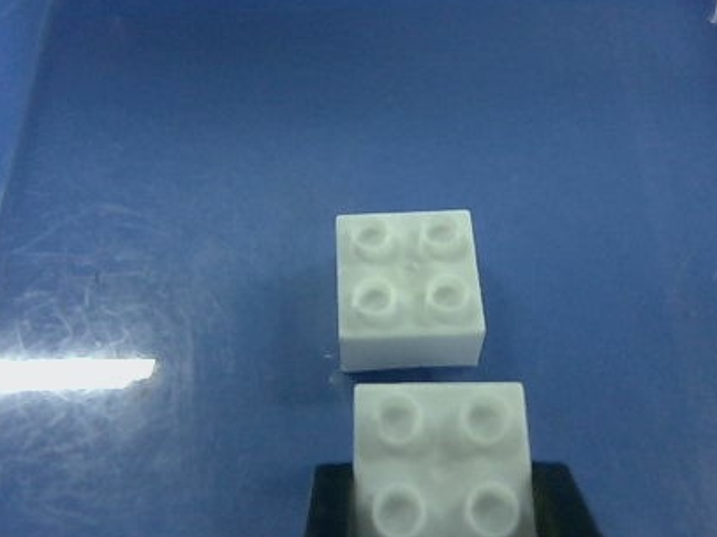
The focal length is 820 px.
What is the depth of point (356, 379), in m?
0.19
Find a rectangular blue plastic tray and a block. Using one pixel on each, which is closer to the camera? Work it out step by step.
Rectangular blue plastic tray: pixel (633, 48), depth: about 25.0 cm
Block: pixel (441, 449), depth: about 14.8 cm
Depths: 14.8 < 25.0
Closer: block
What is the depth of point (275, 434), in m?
0.19
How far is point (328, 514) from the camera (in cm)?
13.6
